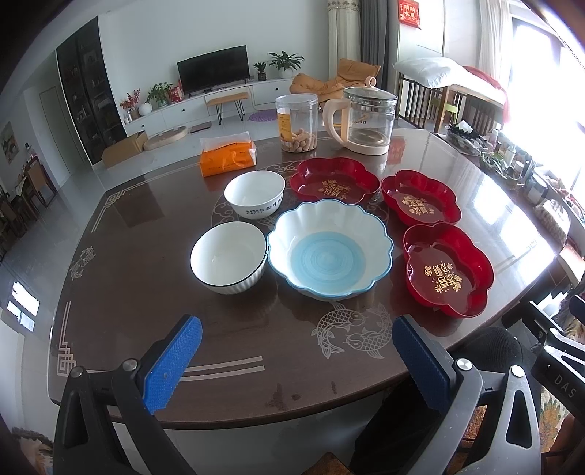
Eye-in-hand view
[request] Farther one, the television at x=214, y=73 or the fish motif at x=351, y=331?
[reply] My answer is the television.
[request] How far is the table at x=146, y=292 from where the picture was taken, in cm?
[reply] I'd estimate 33.0 cm.
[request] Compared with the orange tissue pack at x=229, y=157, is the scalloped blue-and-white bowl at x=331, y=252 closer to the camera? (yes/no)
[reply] yes
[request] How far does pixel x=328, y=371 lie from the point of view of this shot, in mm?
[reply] Around 251 mm.
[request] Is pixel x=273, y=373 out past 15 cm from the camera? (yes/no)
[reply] yes
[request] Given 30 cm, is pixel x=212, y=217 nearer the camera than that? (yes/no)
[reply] no
